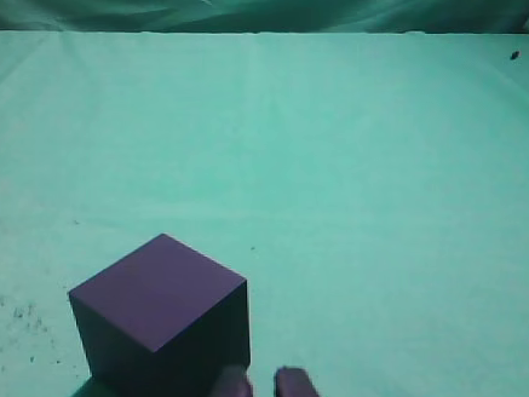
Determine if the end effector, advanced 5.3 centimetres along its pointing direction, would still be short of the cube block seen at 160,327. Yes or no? Yes
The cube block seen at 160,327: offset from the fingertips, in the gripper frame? Left: 3.6 centimetres, then down: 5.5 centimetres, then forward: 9.8 centimetres
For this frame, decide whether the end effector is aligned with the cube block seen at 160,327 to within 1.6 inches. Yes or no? No
